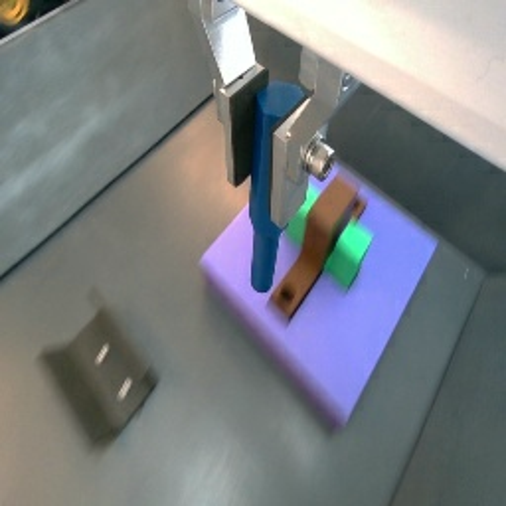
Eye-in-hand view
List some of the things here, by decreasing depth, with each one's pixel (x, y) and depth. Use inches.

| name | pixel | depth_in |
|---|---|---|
| black metal bracket | [99, 372] | 15.7 |
| green block | [344, 261] | 14.4 |
| purple board | [333, 346] | 14.2 |
| brown bracket | [338, 202] | 13.7 |

